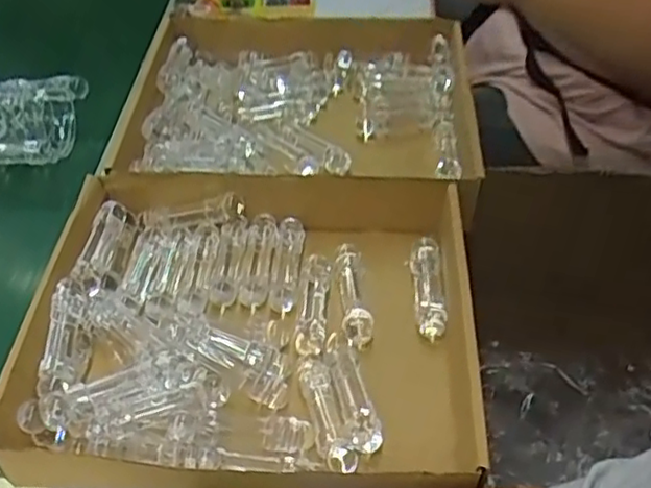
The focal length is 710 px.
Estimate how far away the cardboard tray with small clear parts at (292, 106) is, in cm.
70.7
